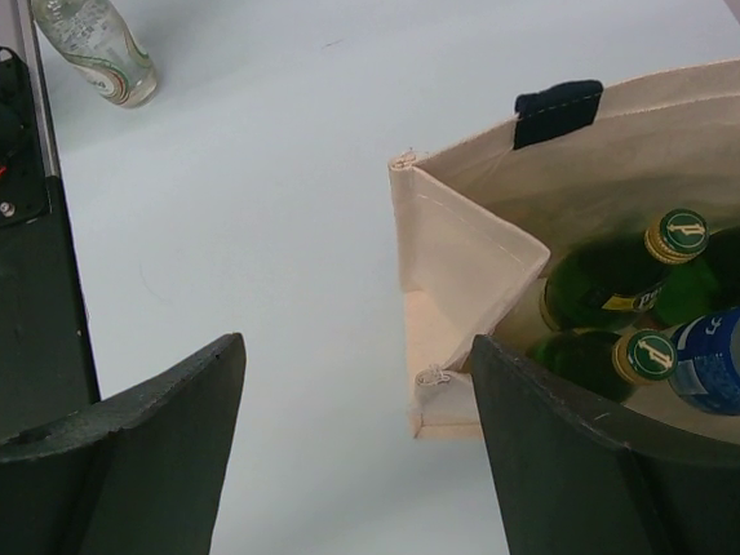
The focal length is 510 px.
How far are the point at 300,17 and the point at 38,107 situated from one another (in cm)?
30.3

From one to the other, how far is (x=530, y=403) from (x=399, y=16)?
534 millimetres

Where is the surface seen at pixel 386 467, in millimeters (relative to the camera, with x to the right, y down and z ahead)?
(14, 158, 417)

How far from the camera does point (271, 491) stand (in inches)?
16.49

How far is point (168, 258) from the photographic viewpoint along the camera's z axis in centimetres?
48.5

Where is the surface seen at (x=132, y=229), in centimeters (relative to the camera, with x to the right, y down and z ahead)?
(-23.7, -4.8, 49.7)

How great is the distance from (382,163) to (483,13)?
0.20m

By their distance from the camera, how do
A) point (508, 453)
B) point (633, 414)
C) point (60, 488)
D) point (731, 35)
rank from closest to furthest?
point (60, 488), point (633, 414), point (508, 453), point (731, 35)

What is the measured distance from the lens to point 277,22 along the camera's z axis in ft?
1.81

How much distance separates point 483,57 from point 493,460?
0.48 m

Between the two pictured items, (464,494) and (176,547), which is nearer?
(176,547)

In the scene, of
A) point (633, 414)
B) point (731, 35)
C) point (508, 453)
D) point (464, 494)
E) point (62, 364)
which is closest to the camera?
point (633, 414)

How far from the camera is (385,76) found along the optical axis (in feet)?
1.71

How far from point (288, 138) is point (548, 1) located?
0.31 m

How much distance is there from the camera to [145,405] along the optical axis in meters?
0.09

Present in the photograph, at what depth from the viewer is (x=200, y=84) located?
21.15 inches

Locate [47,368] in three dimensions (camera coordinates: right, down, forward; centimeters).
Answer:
(-30.1, 8.5, 45.9)

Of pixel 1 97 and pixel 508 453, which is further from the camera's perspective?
pixel 1 97

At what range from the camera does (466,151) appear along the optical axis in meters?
0.22

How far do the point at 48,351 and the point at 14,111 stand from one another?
10.31 inches

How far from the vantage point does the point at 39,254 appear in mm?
492

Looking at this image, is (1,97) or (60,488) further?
(1,97)

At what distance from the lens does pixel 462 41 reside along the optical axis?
0.52 meters
